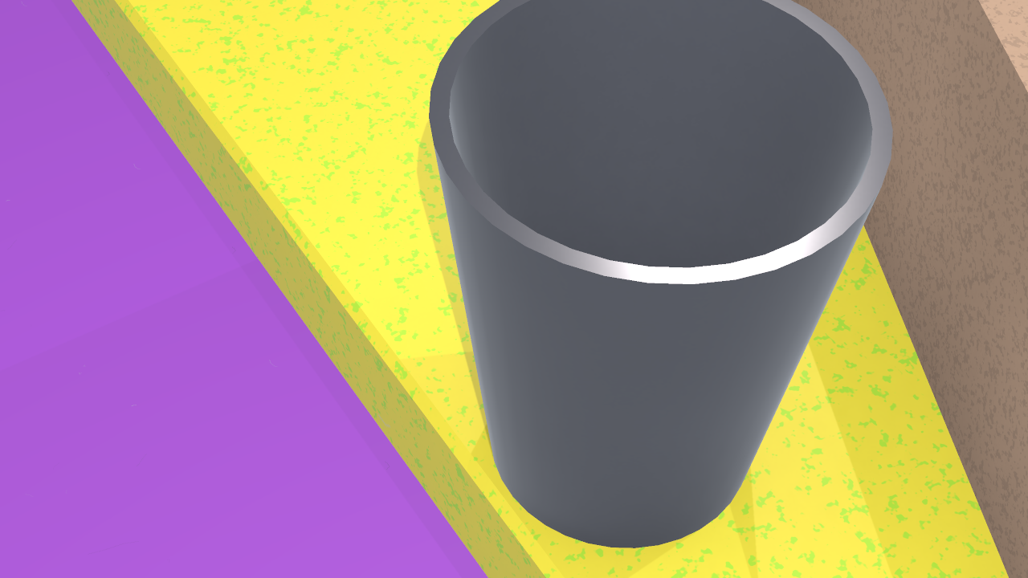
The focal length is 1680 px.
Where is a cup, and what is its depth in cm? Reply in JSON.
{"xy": [647, 180], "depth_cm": 29.8}
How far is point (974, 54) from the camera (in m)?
0.285
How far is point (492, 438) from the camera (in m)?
0.297
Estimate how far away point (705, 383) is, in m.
0.251
